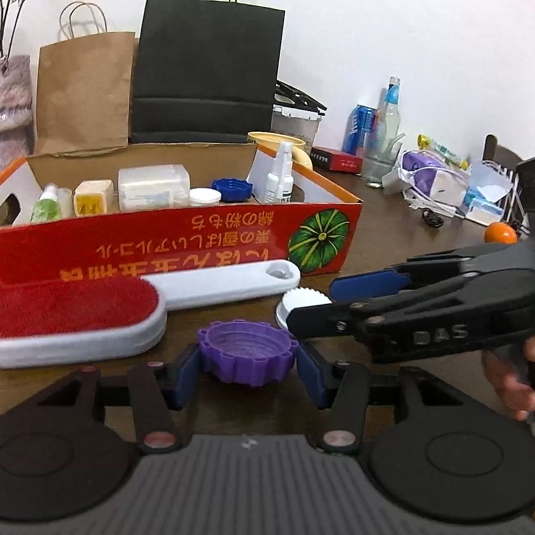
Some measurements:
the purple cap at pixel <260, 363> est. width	4.4 centimeters
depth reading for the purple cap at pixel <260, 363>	13.0 centimeters
